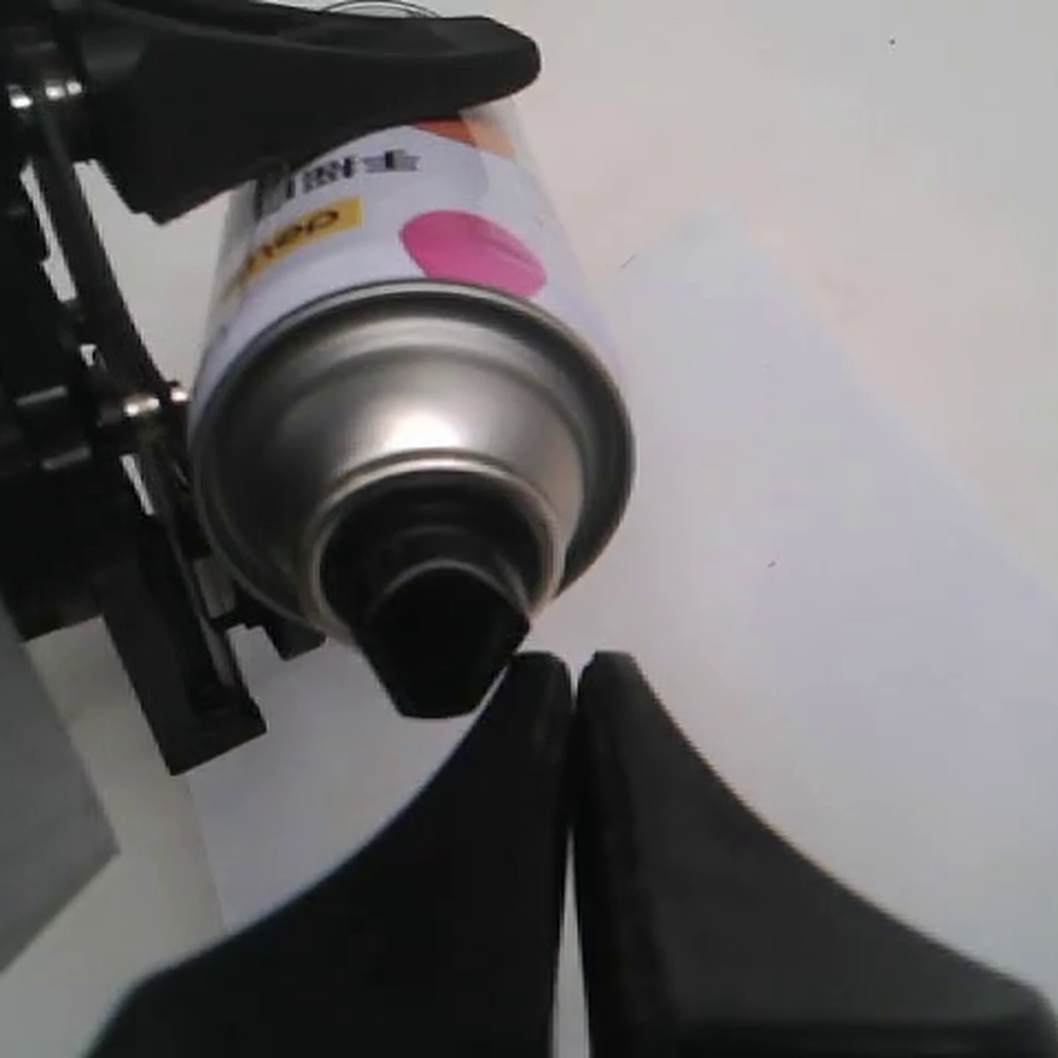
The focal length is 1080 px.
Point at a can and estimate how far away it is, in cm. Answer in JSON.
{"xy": [404, 311], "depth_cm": 13.6}
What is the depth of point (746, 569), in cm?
29.2
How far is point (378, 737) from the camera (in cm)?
29.9
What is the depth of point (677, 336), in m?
0.34
